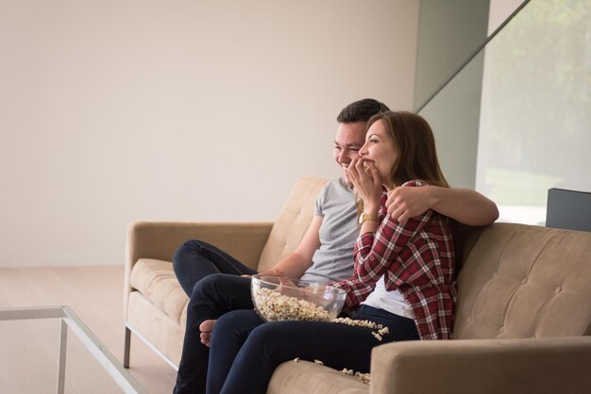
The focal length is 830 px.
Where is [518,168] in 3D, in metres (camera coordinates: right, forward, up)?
(1.04, 3.88, 0.13)

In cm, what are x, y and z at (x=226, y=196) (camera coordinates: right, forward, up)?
(-51, 616, 0)

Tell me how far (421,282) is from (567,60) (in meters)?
1.97

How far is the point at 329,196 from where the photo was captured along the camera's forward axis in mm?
2750

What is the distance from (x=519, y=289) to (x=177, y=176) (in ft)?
13.8

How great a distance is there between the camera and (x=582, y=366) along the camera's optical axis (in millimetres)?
1661

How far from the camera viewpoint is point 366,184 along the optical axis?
88.1 inches

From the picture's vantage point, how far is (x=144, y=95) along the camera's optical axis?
18.9 feet

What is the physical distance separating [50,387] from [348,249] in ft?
3.17

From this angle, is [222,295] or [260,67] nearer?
[222,295]

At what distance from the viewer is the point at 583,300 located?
1.81 metres

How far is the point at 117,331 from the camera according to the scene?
3873 millimetres

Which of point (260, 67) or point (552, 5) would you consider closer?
point (552, 5)

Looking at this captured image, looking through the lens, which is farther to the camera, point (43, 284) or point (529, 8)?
point (43, 284)

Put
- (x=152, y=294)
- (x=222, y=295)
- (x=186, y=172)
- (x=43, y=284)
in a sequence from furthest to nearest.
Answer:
(x=186, y=172)
(x=43, y=284)
(x=152, y=294)
(x=222, y=295)

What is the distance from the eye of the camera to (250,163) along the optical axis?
20.4ft

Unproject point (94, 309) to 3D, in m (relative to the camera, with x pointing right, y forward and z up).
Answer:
(-1.03, 4.29, -0.58)

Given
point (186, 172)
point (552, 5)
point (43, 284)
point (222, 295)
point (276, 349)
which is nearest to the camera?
point (276, 349)

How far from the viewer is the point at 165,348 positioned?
2.89 m

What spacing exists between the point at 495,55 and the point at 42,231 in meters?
3.16

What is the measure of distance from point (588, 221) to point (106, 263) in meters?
4.05

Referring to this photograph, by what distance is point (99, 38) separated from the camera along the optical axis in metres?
5.57

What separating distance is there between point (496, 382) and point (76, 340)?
4.12 feet
